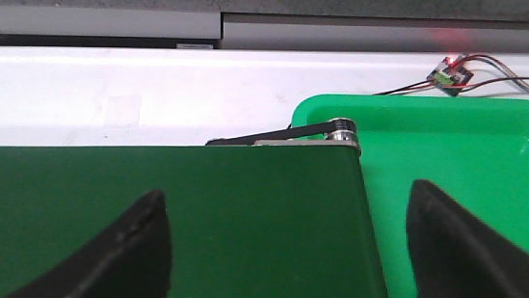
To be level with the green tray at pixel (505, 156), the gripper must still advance 0.299 m.
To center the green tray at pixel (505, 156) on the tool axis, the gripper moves 0.201 m to the right and 0.141 m down.
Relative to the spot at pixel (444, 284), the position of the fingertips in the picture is higher.
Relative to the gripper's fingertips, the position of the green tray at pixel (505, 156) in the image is higher.
